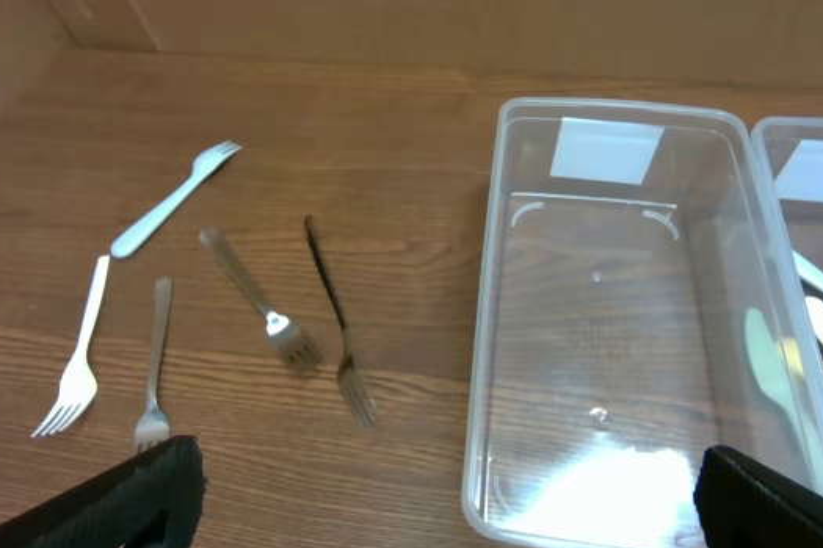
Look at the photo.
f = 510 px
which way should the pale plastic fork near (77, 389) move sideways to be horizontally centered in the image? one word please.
right
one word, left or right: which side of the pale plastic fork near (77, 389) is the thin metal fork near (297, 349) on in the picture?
right
